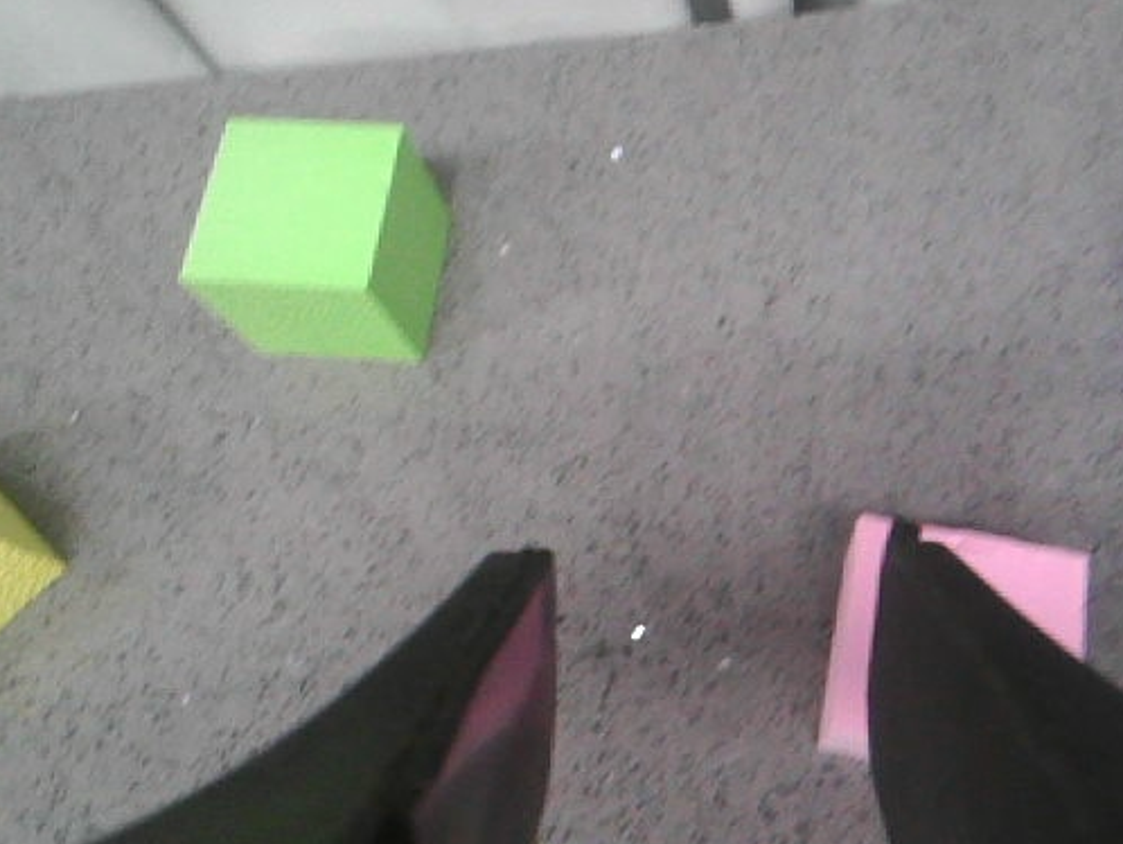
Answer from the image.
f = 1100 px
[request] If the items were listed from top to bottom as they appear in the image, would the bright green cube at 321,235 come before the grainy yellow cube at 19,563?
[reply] Yes.
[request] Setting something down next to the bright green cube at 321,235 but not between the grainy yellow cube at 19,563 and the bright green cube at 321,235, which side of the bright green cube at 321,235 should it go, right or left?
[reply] Right.
